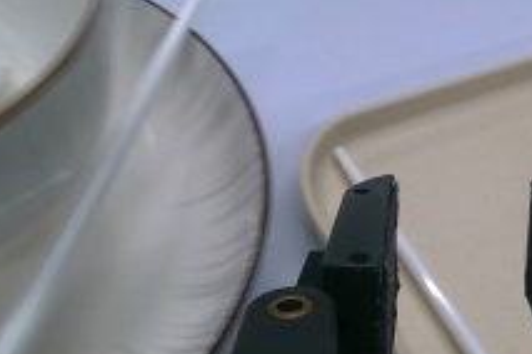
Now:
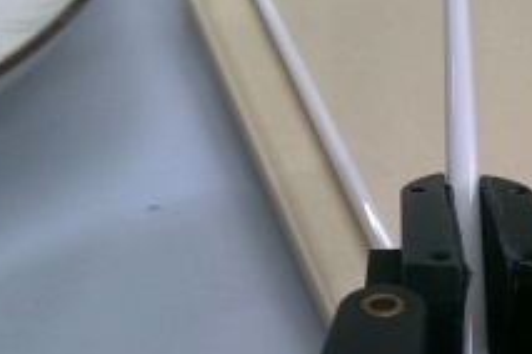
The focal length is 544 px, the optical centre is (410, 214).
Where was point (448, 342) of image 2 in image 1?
on the gripper
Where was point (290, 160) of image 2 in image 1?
out of view
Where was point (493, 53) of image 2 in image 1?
out of view
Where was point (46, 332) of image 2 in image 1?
out of view
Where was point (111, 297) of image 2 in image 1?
out of view
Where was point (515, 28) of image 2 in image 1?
out of view
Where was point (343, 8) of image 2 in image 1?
[441, 191]
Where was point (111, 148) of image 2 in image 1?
out of view
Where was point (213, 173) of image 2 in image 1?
out of view
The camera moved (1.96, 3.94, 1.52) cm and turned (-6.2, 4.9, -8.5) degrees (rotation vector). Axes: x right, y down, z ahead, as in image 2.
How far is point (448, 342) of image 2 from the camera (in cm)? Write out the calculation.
Same point in image 1: it moves with the camera, so can't triangulate
Depth by eye ≈ 7.6 cm
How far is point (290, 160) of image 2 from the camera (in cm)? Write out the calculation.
Same point in image 1: out of view, so can't triangulate
Depth by eye ≈ 14.8 cm
